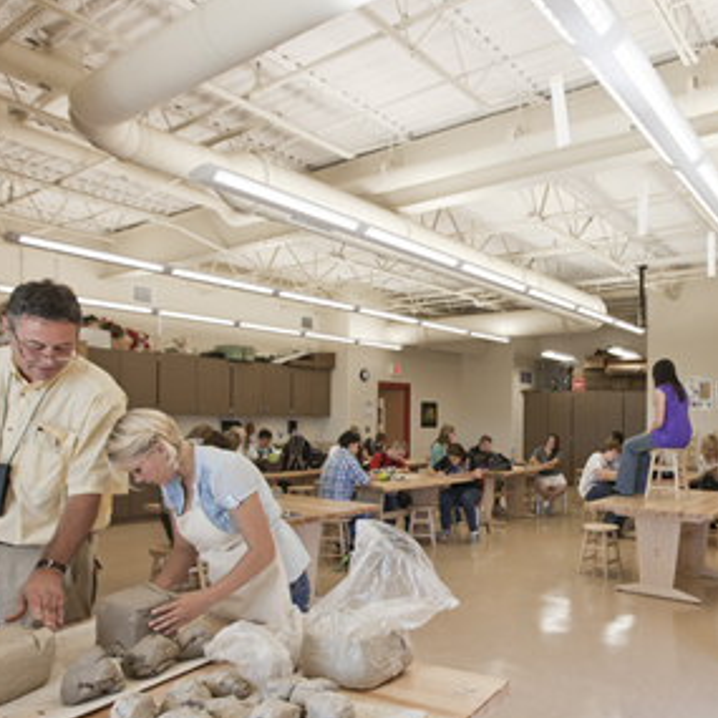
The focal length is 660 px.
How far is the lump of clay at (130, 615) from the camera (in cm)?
161.7
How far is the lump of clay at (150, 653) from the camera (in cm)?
151.9
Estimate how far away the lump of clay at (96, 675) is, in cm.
138.9
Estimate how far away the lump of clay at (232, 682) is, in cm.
143.3
